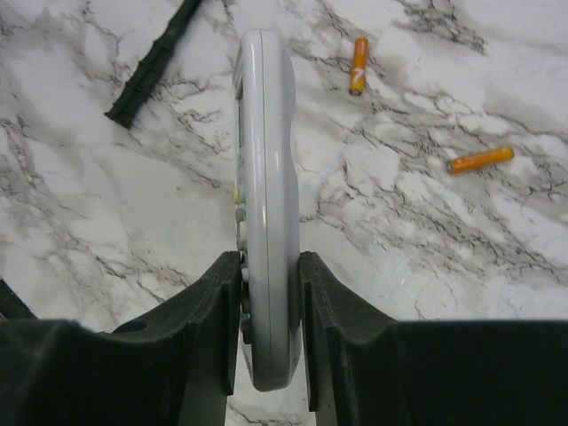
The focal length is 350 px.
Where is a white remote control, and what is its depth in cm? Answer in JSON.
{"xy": [263, 160], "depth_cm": 11.8}
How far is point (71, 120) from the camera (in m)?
0.293
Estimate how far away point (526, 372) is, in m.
0.031
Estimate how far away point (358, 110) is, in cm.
26.2
